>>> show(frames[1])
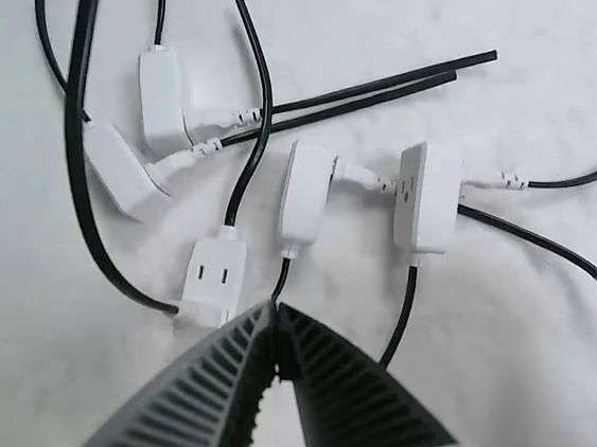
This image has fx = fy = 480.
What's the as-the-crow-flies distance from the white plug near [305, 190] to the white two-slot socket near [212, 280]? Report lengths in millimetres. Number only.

62

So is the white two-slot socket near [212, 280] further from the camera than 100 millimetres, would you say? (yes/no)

yes

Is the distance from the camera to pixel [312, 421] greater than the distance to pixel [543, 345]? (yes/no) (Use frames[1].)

no

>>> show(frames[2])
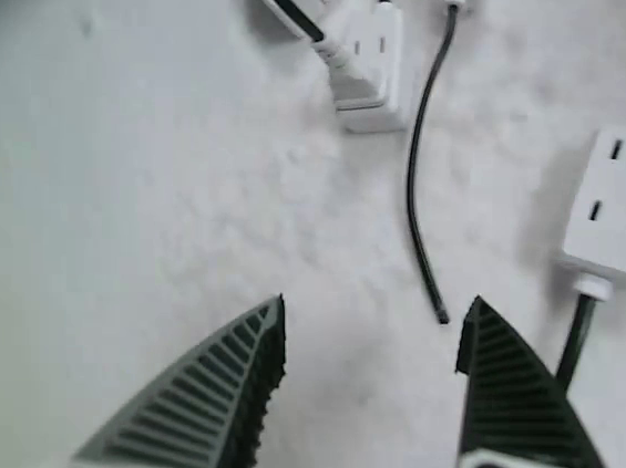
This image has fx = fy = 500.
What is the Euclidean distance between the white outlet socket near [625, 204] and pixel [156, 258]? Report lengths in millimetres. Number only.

224

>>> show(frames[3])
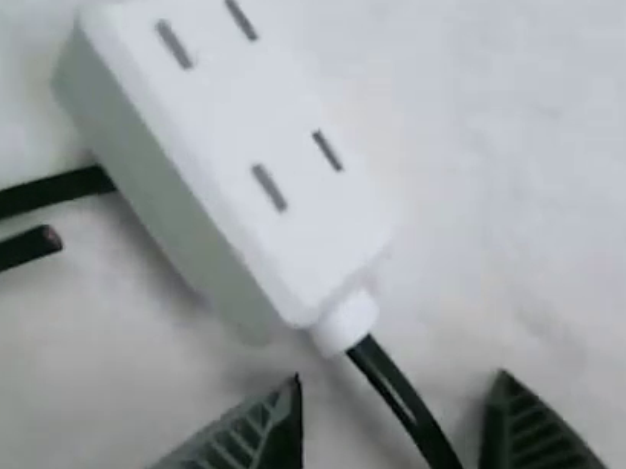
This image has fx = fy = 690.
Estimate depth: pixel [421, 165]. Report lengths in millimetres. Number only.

120

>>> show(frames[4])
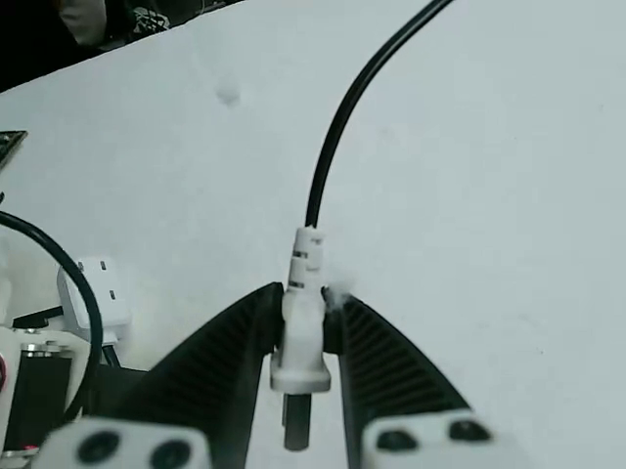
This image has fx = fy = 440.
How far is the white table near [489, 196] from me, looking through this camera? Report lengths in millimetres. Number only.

278

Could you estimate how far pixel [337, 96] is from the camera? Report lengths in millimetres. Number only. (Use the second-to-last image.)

119

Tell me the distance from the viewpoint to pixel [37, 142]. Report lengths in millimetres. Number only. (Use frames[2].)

352

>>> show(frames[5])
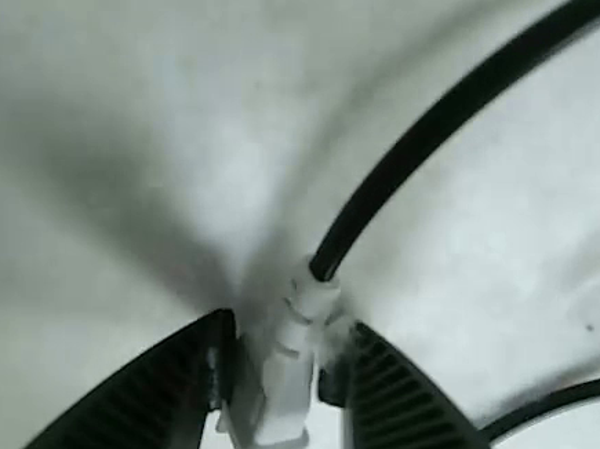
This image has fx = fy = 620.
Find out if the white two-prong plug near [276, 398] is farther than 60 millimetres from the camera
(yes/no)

yes

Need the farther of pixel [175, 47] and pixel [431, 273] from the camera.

pixel [431, 273]

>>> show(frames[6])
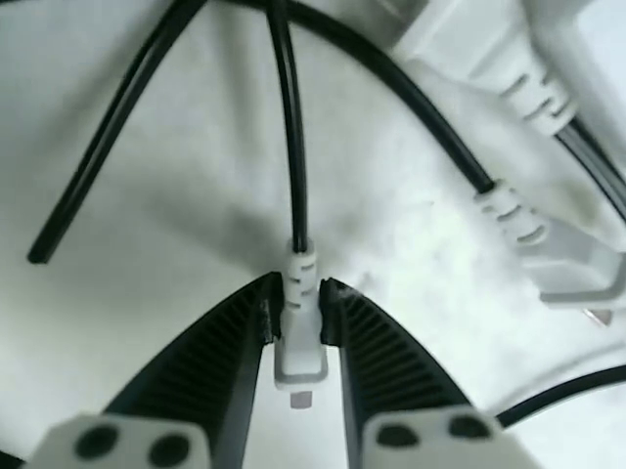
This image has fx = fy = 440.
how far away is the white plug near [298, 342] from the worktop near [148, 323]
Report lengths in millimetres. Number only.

49

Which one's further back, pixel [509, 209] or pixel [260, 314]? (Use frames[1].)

pixel [509, 209]

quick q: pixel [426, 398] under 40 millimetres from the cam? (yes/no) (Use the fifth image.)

no

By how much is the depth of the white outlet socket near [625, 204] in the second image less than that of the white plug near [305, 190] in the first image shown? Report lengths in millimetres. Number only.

66

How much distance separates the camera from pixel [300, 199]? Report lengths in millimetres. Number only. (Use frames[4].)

290

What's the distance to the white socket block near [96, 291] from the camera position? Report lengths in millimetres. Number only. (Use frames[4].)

246

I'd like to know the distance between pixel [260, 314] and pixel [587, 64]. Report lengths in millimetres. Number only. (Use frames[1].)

236

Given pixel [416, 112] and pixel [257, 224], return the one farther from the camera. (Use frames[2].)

pixel [257, 224]

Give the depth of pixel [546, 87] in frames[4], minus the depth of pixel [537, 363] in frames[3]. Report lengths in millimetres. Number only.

200

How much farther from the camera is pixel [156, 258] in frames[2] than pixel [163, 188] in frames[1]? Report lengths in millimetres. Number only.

39

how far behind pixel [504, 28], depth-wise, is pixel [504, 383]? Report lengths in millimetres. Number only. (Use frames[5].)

42

